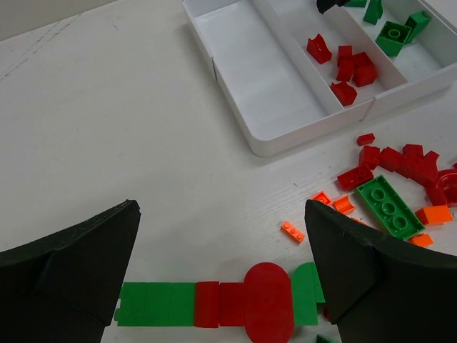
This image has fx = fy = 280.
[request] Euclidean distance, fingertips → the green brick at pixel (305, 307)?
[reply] That's about 12.9 centimeters.
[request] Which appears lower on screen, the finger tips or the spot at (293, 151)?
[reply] In the picture, the finger tips appear lower than the spot at (293, 151).
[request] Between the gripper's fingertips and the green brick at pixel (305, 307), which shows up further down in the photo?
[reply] In the photo, the green brick at pixel (305, 307) appears further down.
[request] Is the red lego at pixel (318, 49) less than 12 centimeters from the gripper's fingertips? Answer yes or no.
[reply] No.
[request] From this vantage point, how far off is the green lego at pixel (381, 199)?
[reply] Maybe 27.4 centimeters.
